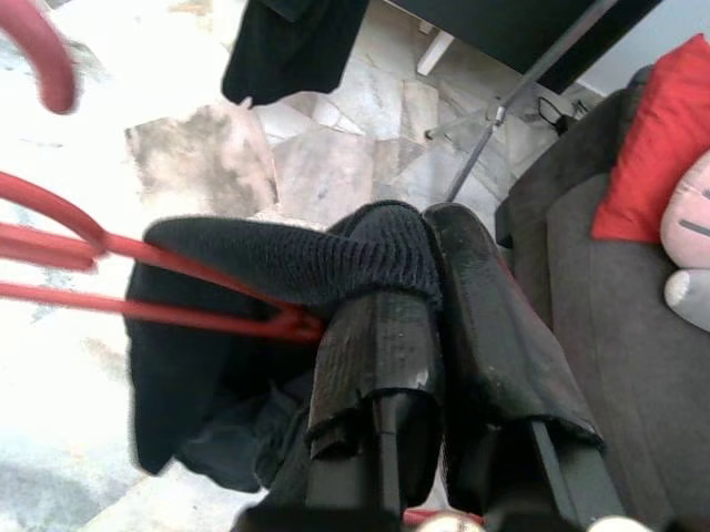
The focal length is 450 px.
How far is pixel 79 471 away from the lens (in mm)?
684

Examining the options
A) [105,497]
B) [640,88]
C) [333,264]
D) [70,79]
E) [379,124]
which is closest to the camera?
[333,264]

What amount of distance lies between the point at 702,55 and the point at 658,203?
24.1 centimetres

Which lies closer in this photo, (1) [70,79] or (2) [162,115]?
(1) [70,79]

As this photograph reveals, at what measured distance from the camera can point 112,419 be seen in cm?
72.4

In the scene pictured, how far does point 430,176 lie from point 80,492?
0.973 metres

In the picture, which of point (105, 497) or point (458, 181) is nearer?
point (105, 497)

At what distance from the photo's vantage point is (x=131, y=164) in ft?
2.896

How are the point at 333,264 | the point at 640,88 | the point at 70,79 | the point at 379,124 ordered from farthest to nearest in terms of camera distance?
the point at 379,124 → the point at 640,88 → the point at 70,79 → the point at 333,264

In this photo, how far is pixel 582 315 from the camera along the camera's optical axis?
81.9cm

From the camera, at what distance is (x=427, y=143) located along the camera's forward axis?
1217mm

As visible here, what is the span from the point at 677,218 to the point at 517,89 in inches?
14.87

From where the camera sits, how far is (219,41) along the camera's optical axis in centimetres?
107.0

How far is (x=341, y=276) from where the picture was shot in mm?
67

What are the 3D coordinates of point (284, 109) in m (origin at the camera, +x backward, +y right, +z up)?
(-1.072, -0.165, 0.368)

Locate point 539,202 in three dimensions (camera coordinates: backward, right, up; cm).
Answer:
(-101.1, 42.0, 13.7)

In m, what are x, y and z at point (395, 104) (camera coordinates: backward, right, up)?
(-1.225, 0.115, 0.433)

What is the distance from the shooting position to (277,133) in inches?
40.91

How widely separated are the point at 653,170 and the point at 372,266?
2.881 feet

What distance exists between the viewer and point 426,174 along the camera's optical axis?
1170 millimetres

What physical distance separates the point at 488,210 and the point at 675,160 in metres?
0.492

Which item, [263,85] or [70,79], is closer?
[70,79]

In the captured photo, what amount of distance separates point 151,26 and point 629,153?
40.78 inches
